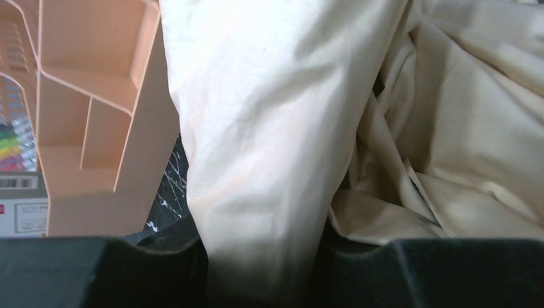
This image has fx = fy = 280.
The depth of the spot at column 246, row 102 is 6.3 centimetres.
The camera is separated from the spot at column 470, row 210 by 9.9 centimetres.
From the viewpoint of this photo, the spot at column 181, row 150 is 24.0 centimetres away.
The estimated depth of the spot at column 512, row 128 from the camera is 9.4 centimetres.
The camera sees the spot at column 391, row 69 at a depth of 9.2 centimetres.
